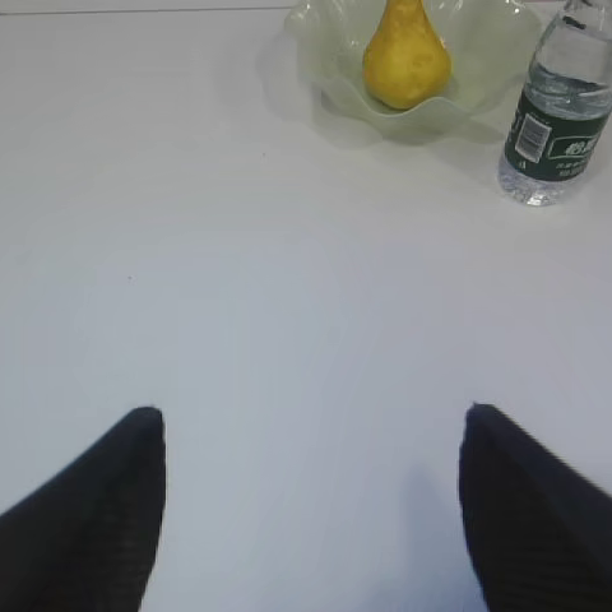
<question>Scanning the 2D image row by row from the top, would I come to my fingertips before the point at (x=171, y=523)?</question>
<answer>yes</answer>
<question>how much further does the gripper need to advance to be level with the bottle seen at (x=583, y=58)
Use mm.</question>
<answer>311</answer>
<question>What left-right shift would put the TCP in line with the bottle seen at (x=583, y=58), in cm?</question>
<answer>16.8 right</answer>
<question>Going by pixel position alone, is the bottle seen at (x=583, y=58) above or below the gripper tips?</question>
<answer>above</answer>
